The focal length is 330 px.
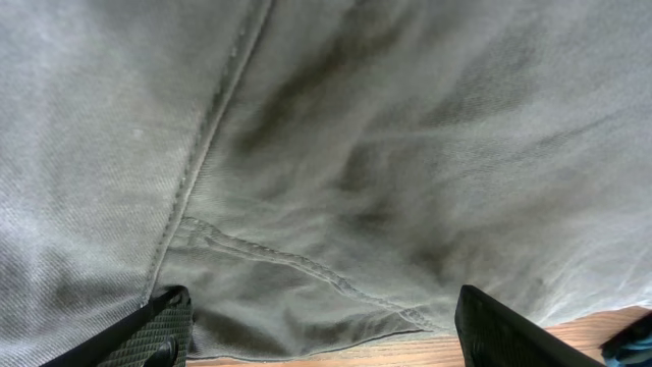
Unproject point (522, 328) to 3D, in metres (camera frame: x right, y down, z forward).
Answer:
(0.040, 0.030, 0.068)

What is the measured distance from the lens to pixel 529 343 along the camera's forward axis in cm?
6.3

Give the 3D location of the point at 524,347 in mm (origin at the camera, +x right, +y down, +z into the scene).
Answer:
(39, 32, 64)

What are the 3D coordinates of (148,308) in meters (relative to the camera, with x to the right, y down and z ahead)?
(-0.041, 0.029, 0.076)

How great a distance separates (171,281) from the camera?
9.2 centimetres

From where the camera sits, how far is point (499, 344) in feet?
0.241

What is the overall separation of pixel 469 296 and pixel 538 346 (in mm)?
27

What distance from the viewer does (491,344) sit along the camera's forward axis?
0.253 ft

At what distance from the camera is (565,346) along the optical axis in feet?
0.202

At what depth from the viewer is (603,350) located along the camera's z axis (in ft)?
1.455

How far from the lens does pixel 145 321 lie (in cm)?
7.2

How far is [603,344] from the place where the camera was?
440 millimetres

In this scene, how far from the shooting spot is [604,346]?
44.2 centimetres
